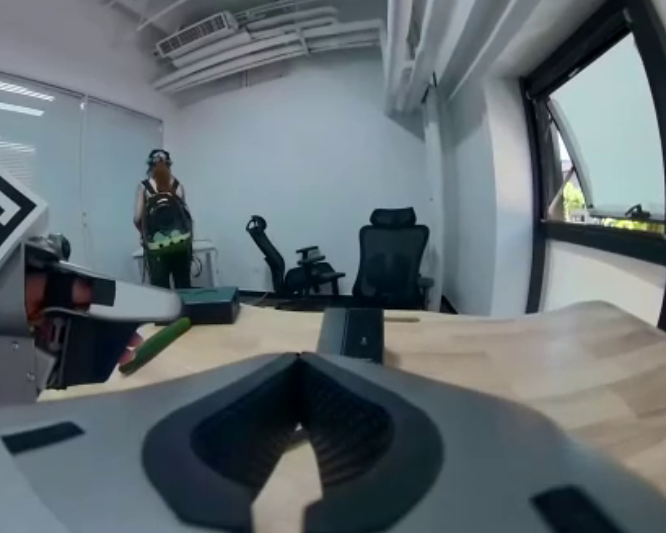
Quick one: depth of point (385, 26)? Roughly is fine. 154 centimetres
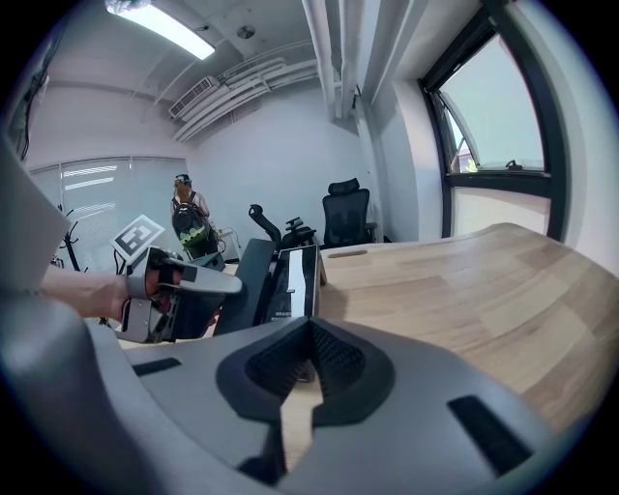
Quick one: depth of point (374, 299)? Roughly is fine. 22 centimetres
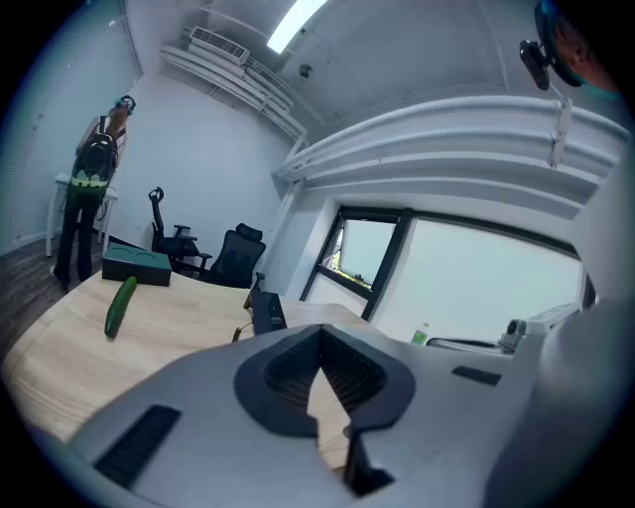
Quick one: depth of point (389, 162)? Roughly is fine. 108 centimetres
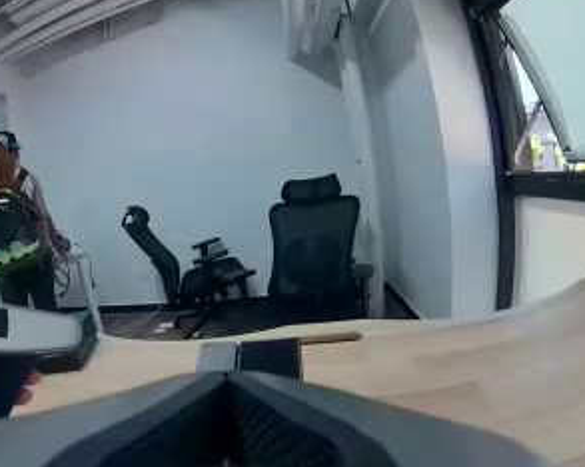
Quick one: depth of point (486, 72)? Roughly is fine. 114 centimetres
